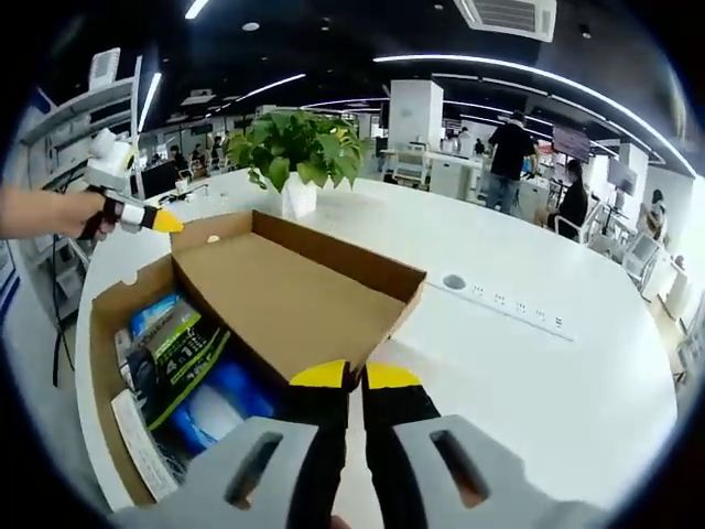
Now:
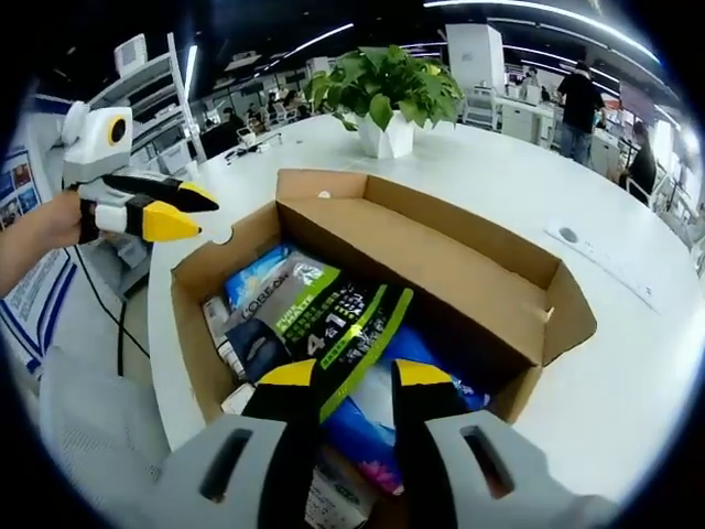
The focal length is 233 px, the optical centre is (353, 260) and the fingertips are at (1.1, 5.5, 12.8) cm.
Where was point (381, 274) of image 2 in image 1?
[218, 320]
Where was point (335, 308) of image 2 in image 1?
[188, 342]
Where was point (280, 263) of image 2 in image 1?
[171, 307]
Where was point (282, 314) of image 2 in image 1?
[160, 345]
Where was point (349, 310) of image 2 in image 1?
[196, 345]
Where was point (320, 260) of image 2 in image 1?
[193, 307]
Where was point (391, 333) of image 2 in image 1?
[212, 363]
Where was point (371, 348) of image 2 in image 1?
[200, 373]
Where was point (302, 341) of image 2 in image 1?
[165, 364]
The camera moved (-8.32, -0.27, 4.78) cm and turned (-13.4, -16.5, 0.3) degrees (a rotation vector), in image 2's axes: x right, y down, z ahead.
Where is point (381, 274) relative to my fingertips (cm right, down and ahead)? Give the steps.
Same point in image 1: (218, 320)
Lens distortion: too large to triangulate
Depth ≈ 16.3 cm
Right of the camera = (x − centre x) × depth / focal length = (381 − 353) × 16.3 / 233 = 2.0 cm
Down from the camera = (y − centre y) × depth / focal length = (274 − 260) × 16.3 / 233 = 1.0 cm
From the fingertips = (right, down, depth) − fingertips = (2.0, 1.0, 16.3) − (1.1, 5.5, 12.8) = (0.9, -4.5, 3.5) cm
If I closed now, would that point be between the fingertips? no
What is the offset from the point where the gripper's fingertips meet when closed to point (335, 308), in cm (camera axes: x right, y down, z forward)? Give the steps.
Same point in image 1: (188, 342)
Lens distortion: too large to triangulate
Depth ≈ 16.8 cm
Right of the camera = (x − centre x) × depth / focal length = (335 − 353) × 16.8 / 233 = -1.3 cm
Down from the camera = (y − centre y) × depth / focal length = (308 − 260) × 16.8 / 233 = 3.5 cm
From the fingertips = (right, down, depth) − fingertips = (-1.3, 3.5, 16.8) − (1.1, 5.5, 12.8) = (-2.4, -2.0, 4.0) cm
If I closed now, would that point be between the fingertips? no
